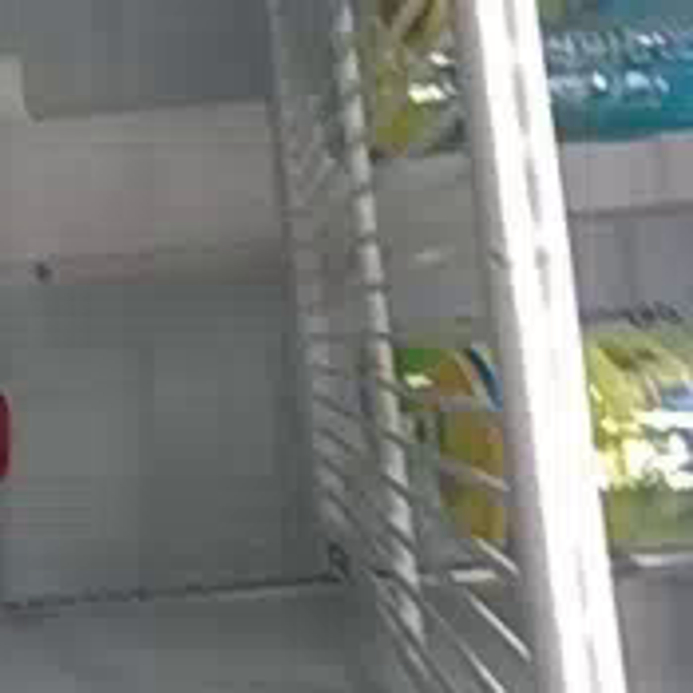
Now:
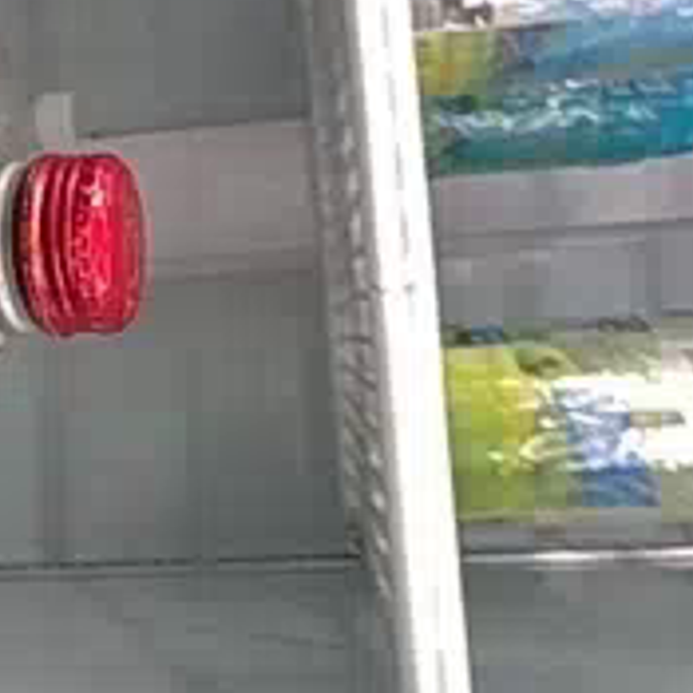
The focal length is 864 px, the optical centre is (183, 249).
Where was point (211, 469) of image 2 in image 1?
[170, 487]
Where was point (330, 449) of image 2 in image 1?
[292, 461]
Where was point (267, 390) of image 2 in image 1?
[230, 397]
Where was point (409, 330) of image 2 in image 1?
[543, 314]
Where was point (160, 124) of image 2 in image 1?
[106, 105]
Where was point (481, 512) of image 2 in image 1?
hidden
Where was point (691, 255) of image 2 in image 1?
[668, 244]
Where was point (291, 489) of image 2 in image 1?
[259, 506]
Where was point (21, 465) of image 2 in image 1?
out of view
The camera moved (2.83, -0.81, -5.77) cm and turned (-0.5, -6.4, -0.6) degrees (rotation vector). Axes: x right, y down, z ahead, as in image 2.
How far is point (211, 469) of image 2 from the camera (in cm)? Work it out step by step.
Match in image 1: (170, 487)
Lens distortion: small
Without the rotation = (170, 487) rotated by (0.5, 6.4, 0.6) degrees = (264, 480)
Shift in x = 264 - 211 = 53 px
Pixels from centre = 264 - 183 = 81 px
Depth = (focal length * move right - pixels from centre * move ahead) / shift = (864 * 2.83 - 81 * (-5.77)) / 53 = (2445.12 - (-467.37)) / 53 = 2912.49 / 53 = 55.0 cm
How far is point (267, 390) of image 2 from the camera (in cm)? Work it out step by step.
Match in image 1: (230, 397)
Lens distortion: small
Without the rotation = (230, 397) rotated by (0.5, 6.4, 0.6) degrees = (326, 392)
Shift in x = 326 - 267 = 59 px
Pixels from centre = 326 - 183 = 143 px
Depth = (focal length * move right - pixels from centre * move ahead) / shift = (864 * 2.83 - 143 * (-5.77)) / 59 = (2445.12 - (-825.11)) / 59 = 3270.23 / 59 = 55.4 cm
